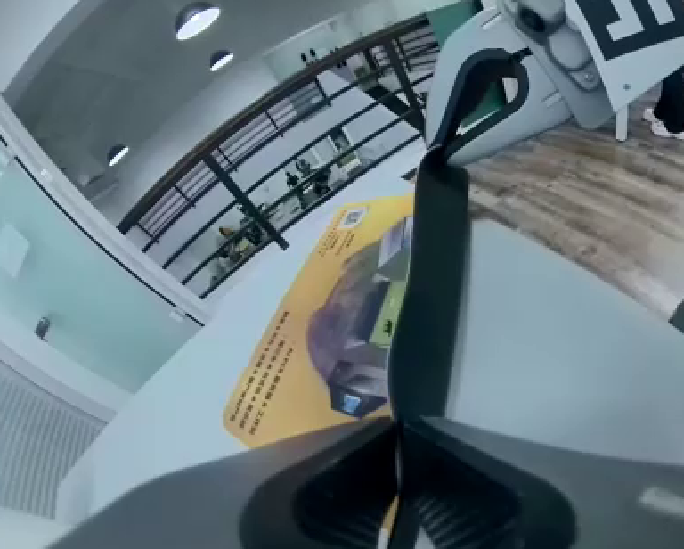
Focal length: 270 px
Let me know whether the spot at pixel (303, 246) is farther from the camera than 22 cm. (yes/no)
yes
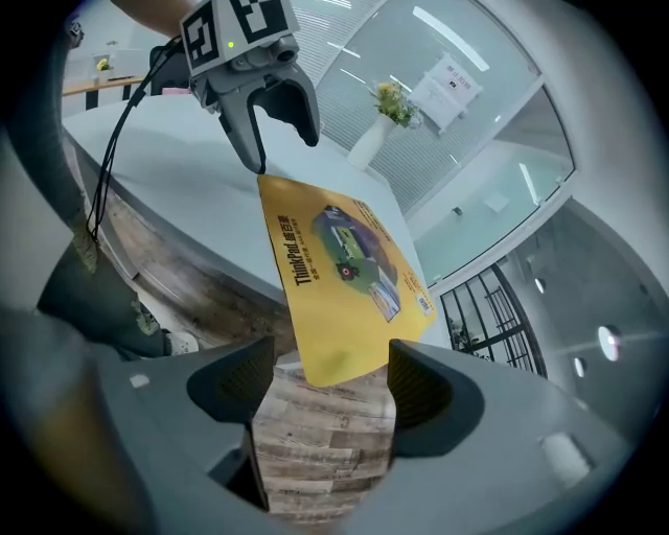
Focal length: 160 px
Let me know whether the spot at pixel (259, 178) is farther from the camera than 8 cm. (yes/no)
yes
